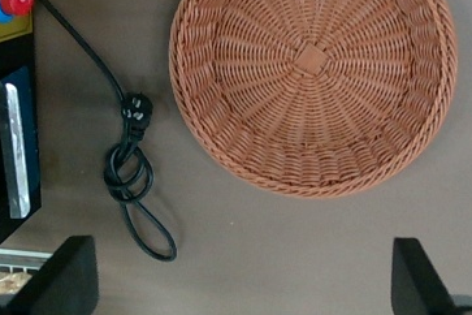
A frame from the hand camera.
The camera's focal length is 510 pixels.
the basket at (314, 56) depth along approach from the gripper tips: 0.392 meters
the basket at (314, 56) lateral offset from the jaws: Right 0.045 meters
fingers-to-basket at (314, 56) vertical offset, tool frame: Up 0.017 meters
